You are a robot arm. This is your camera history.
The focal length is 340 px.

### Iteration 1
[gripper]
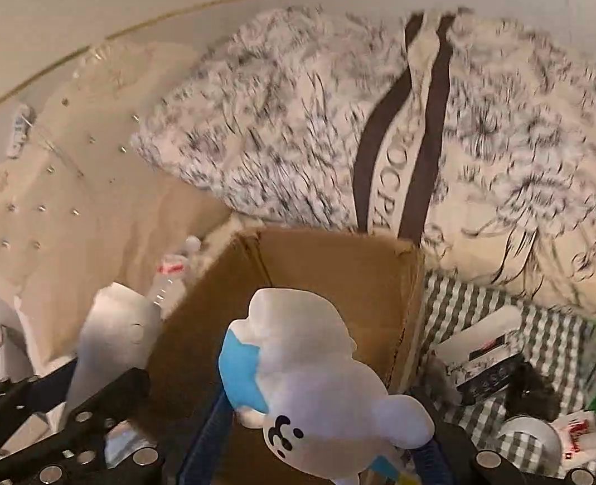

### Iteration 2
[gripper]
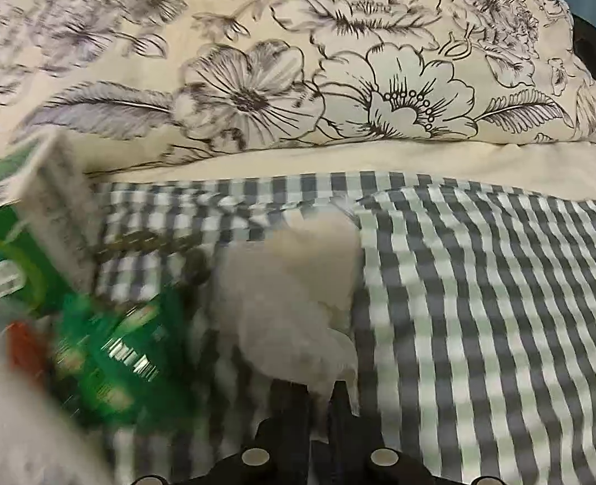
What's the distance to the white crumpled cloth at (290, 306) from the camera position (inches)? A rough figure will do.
5 inches
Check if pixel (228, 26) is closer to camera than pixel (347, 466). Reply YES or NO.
NO
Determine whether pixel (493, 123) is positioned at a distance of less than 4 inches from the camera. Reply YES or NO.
NO
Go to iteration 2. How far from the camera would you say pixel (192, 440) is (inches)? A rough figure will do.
5 inches
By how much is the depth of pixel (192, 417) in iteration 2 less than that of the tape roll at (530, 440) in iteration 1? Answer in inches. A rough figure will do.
5 inches
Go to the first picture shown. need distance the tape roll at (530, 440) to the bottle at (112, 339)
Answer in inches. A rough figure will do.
15 inches
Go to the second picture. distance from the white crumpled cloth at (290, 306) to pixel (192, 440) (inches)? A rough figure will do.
3 inches
